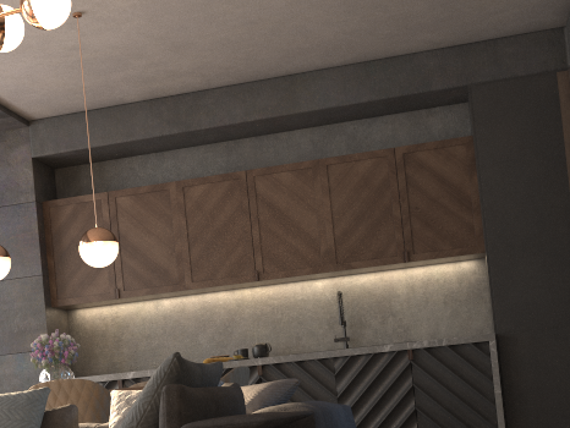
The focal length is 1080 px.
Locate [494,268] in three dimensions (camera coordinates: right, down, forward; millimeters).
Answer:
(1482, 399, 7899)

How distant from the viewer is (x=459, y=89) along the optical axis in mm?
8257

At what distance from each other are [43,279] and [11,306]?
1.12 ft

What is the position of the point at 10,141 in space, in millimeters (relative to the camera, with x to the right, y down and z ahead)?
(-2212, -593, 8704)

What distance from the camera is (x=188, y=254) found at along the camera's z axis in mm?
8453

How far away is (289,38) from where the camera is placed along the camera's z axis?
7.59m

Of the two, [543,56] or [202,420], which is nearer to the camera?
[202,420]

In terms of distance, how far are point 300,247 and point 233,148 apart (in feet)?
3.62

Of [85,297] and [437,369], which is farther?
[85,297]

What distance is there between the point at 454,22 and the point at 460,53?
51 cm

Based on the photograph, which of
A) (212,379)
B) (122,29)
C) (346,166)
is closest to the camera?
(212,379)

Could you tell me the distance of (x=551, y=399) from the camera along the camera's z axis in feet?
25.2

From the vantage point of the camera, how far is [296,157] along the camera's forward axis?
8794 millimetres

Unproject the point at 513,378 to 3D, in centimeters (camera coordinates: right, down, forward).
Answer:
(161, 117, 776)

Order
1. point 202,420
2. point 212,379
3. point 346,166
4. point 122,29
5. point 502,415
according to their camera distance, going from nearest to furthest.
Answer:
1. point 202,420
2. point 212,379
3. point 122,29
4. point 502,415
5. point 346,166

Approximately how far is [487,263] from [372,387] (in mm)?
1197

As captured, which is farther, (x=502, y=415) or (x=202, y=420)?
(x=502, y=415)

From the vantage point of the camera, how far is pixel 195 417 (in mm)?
3004

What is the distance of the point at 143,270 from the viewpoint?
27.9ft

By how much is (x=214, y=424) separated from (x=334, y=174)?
18.4 ft

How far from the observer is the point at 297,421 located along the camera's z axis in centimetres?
368

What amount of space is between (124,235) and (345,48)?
2.23m

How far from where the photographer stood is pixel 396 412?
25.6 feet
